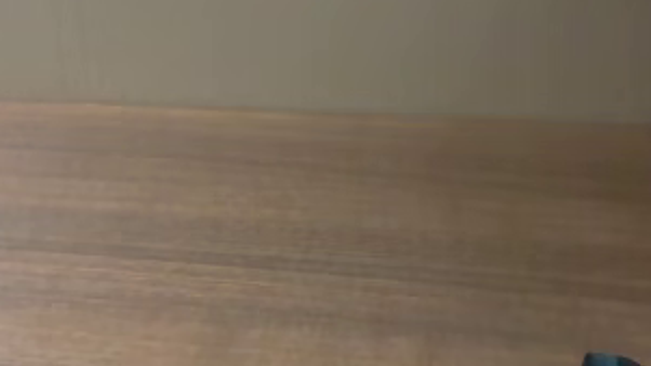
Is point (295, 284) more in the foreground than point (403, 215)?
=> yes
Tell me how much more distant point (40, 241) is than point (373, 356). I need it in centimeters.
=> 6.6
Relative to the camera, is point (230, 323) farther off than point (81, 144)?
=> no
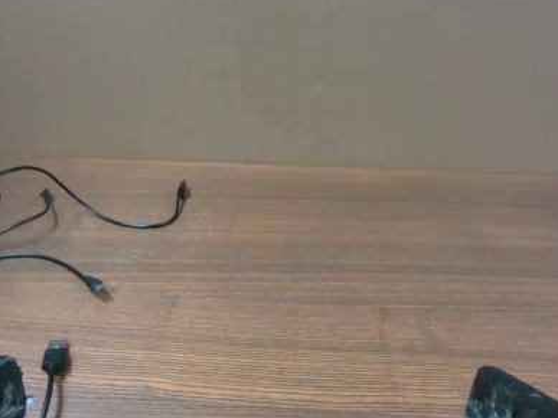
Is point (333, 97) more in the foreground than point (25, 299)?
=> no
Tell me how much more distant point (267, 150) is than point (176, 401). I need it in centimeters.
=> 32.8
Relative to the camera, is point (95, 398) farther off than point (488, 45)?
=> no
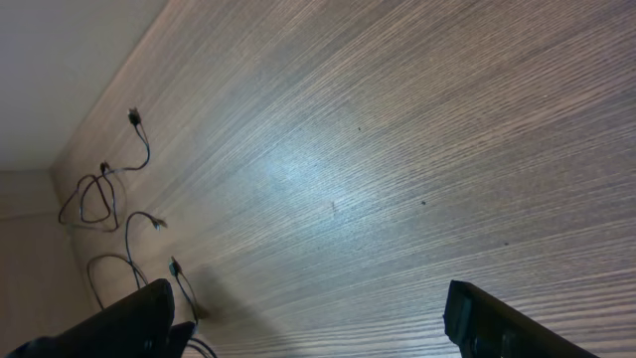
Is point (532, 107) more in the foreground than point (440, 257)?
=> yes
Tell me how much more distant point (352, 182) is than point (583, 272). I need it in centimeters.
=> 9.8
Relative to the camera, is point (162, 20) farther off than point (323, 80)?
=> yes
